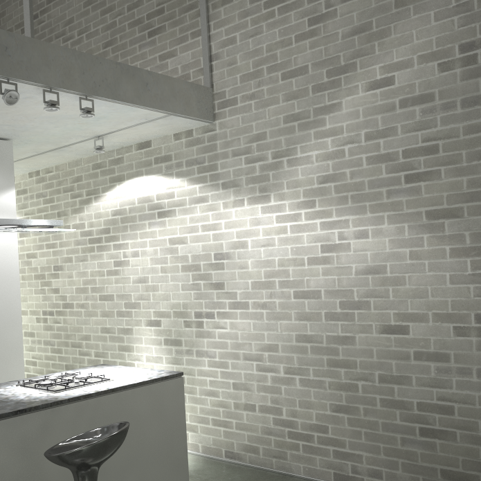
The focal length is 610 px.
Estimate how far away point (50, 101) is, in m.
4.139
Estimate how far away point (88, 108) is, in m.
4.362
